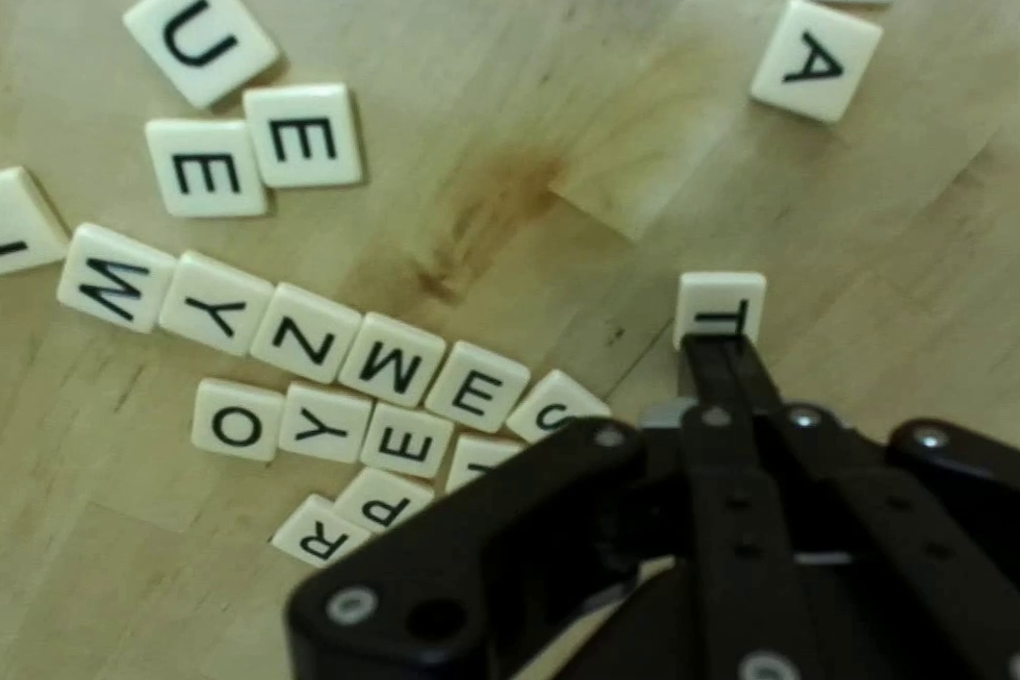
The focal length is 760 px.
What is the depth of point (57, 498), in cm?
18.7
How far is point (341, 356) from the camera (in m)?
0.167
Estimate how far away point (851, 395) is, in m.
0.188
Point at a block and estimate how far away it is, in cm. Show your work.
Pixel: (196, 30)
Endpoints: (160, 67), (242, 4)
Size in pixels = sqrt((242 - 160)^2 + (67 - 4)^2) = 103 px
Real size ≈ 1.9 cm
Depth = focal length * real size / size in pixels = 760 * 1.9 / 103 = 14.0 cm
